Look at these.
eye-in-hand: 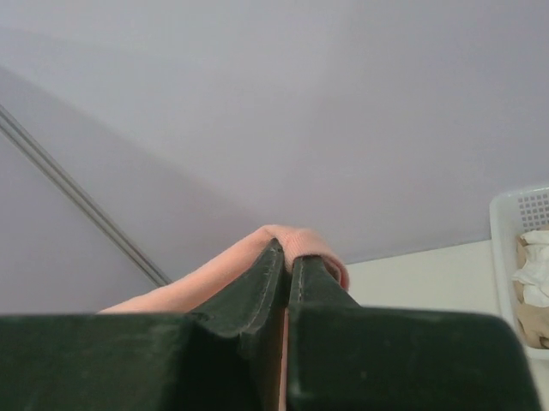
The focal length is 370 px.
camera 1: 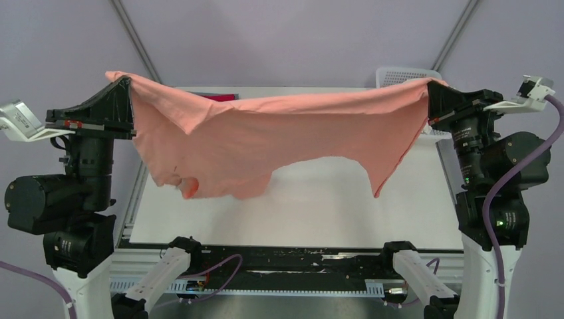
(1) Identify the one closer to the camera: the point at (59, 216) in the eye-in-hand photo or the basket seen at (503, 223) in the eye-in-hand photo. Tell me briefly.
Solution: The basket seen at (503, 223) in the eye-in-hand photo, I think.
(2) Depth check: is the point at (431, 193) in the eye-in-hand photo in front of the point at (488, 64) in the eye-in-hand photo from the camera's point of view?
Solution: No
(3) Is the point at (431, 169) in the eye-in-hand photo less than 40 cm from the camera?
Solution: No
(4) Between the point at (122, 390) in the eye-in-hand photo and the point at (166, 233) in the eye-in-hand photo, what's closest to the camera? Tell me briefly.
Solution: The point at (122, 390) in the eye-in-hand photo is closest.
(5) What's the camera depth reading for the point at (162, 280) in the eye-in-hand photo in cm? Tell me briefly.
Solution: The camera is 117.6 cm from the point at (162, 280) in the eye-in-hand photo.
